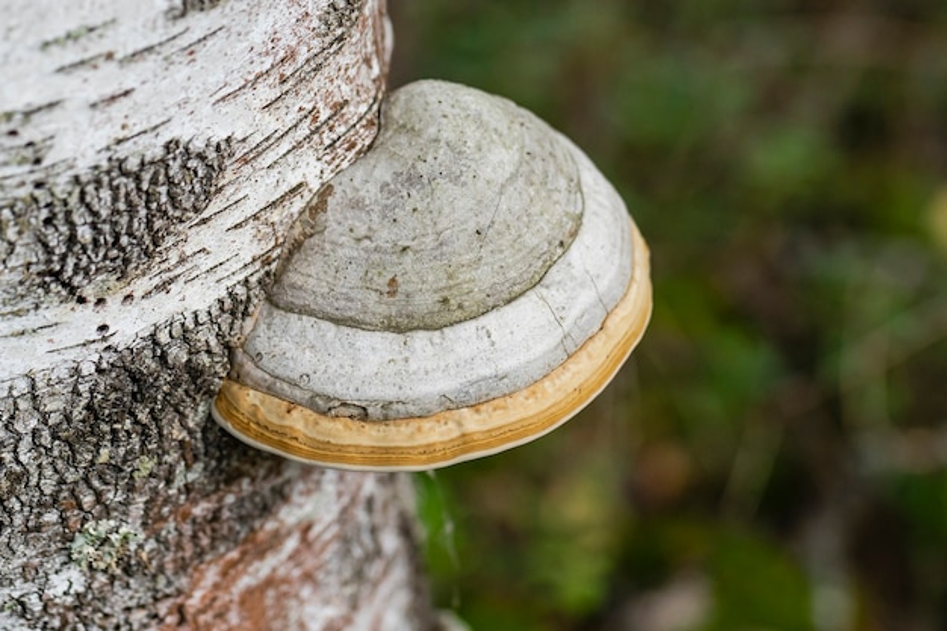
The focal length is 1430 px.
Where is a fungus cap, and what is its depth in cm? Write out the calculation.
Location: (442, 294)
Endpoints: (248, 442), (596, 173)
Apparent size = sqrt((596 - 248)**2 + (442 - 173)**2) = 440 px
Actual size ~ 13.5 cm
Depth = focal length * actual size / apparent size = 1430 * 13.5 / 440 = 43.9 cm
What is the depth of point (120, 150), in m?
0.383
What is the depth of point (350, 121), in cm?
44.2
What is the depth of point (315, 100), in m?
0.425
